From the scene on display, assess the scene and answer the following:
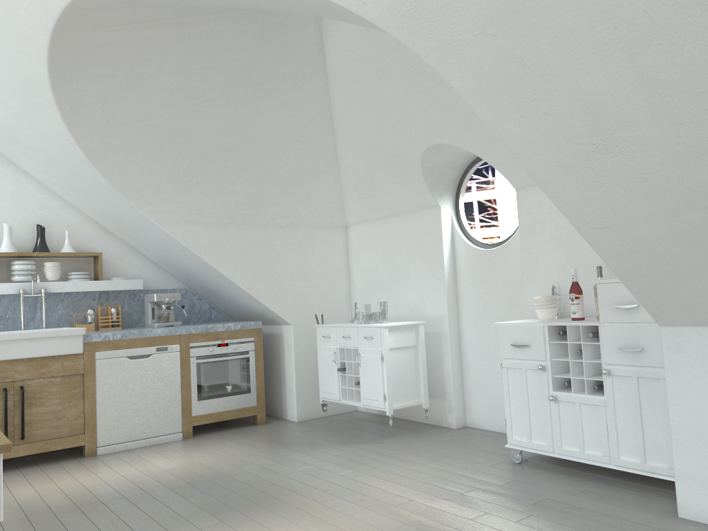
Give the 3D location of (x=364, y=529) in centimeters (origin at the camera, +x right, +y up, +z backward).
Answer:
(5, -138, -300)

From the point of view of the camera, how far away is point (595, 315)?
4081 millimetres

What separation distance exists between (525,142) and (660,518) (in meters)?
1.96

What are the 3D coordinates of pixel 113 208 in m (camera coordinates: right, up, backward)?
(-2.10, 0.34, -5.34)

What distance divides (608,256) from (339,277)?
12.3ft

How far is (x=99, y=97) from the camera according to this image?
4.12m

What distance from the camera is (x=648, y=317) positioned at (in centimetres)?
326

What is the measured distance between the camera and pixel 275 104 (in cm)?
476

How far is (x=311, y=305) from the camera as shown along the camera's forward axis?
19.7 ft

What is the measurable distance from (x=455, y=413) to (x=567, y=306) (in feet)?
4.78

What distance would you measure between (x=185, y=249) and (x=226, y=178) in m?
0.75

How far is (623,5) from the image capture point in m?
1.73

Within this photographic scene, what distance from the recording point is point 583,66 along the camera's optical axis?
1.96m

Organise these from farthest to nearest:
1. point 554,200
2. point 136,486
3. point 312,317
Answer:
1. point 312,317
2. point 136,486
3. point 554,200

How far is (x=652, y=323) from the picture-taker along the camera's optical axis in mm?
3259

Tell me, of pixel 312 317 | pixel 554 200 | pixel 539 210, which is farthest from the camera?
pixel 312 317

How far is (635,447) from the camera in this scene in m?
3.33

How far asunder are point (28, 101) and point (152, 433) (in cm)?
278

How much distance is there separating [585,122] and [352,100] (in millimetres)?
2867

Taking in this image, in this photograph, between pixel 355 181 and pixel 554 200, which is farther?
pixel 355 181

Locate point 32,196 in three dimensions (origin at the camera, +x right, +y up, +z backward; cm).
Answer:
(-296, 47, -564)

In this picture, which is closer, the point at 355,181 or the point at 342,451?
the point at 342,451
